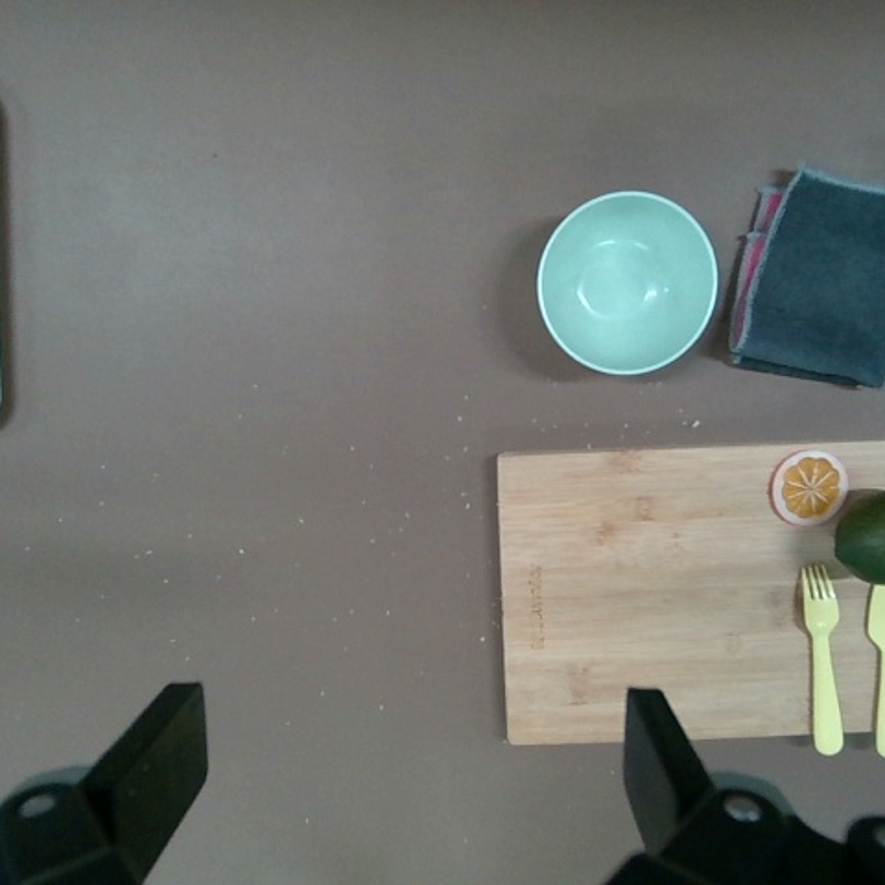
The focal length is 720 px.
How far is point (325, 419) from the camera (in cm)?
54.7
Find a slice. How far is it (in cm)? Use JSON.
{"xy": [810, 483], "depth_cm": 52.8}
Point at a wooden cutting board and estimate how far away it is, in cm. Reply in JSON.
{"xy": [651, 563], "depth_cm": 54.5}
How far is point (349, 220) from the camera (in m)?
0.523
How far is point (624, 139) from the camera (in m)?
0.510
